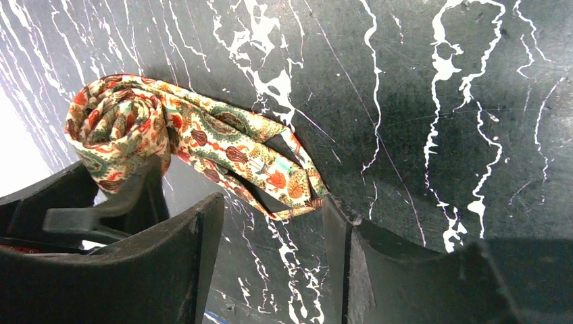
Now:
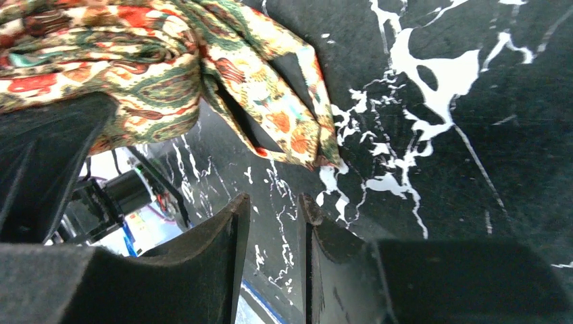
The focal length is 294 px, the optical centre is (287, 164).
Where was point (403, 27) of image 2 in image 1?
[253, 71]
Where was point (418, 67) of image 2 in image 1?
[268, 87]
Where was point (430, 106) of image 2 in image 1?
[281, 104]
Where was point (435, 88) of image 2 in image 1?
[279, 94]
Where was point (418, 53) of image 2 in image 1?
[265, 80]
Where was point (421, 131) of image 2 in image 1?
[285, 120]
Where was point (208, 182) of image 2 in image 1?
hidden
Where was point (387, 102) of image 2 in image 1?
[264, 111]
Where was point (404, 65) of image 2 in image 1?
[262, 89]
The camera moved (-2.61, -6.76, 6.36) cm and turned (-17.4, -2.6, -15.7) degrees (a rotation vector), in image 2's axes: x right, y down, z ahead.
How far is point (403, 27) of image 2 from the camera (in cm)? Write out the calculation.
Same point in image 1: (253, 71)
Lens distortion: small
Corrected for the turn = (253, 71) rotated by (17.4, 2.6, 15.7) degrees = (306, -45)
Shift in x = 306 − 403 = -97 px
Pixels from centre = 306 − 287 = 19 px
Depth = (focal length × move right − pixels from centre × move ahead) ÷ shift = (294 × (-2.61) − 19 × 6.36) ÷ (-97) = (-767.34 − 120.84) ÷ (-97) = -888.18 ÷ (-97) = 9.2 cm
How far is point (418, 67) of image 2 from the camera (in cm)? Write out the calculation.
Same point in image 1: (268, 87)
Lens distortion: small
Corrected for the turn = (268, 87) rotated by (17.4, 2.6, 15.7) degrees = (318, -20)
Shift in x = 318 − 418 = -100 px
Pixels from centre = 318 − 287 = 31 px
Depth = (focal length × move right − pixels from centre × move ahead) ÷ shift = (294 × (-2.61) − 31 × 6.36) ÷ (-100) = (-767.34 − 197.16) ÷ (-100) = -964.5 ÷ (-100) = 9.6 cm
